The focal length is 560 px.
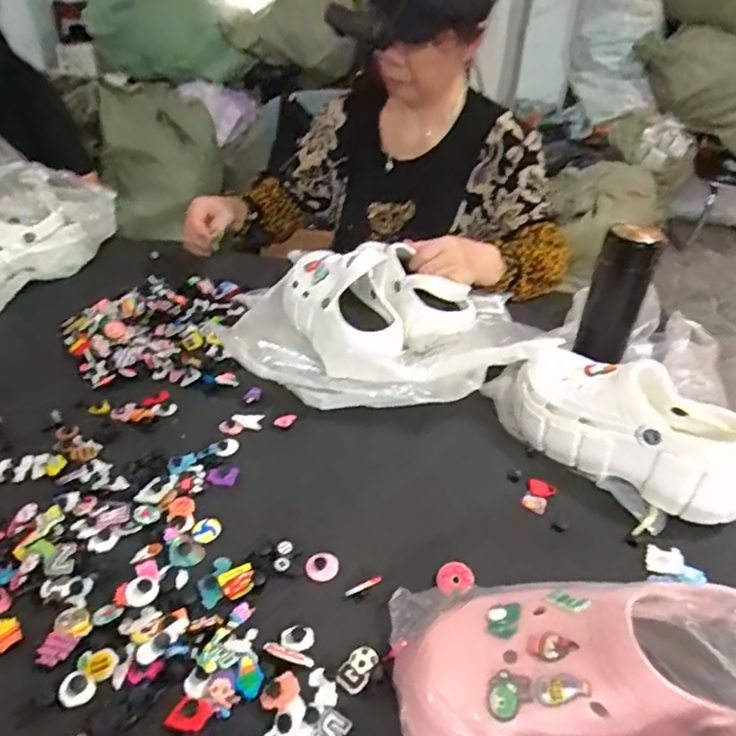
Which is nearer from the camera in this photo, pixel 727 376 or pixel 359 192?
pixel 359 192

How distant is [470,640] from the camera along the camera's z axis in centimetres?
36.1

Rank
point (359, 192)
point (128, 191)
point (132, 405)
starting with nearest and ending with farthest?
point (132, 405)
point (359, 192)
point (128, 191)

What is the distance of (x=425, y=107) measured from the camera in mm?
953

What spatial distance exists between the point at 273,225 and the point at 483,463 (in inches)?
27.32

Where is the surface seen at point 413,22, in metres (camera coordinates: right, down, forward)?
(0.069, -0.520, 0.847)

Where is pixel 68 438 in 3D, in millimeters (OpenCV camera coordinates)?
(-323, 77, 608)

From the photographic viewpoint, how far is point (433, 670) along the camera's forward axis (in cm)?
34.8

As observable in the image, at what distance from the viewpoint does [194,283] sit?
2.935ft

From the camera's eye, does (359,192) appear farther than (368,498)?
Yes

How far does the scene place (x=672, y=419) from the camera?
567mm

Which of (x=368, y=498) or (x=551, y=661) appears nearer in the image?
(x=551, y=661)

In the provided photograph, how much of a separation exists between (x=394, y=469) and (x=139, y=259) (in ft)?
2.106

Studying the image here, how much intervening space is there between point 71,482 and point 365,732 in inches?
14.22

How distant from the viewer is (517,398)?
62.9 cm

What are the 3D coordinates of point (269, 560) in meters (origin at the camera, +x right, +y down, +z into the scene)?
(-0.084, 0.165, 0.485)

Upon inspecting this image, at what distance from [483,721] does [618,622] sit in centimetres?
9.8

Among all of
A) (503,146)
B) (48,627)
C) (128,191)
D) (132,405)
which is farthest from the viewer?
(128,191)

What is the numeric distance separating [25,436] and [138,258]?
0.439m

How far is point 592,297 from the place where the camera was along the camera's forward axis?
2.263ft

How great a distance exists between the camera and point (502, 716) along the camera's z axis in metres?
0.319

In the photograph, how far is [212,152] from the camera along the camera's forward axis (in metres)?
2.512

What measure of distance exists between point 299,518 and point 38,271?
2.204 ft
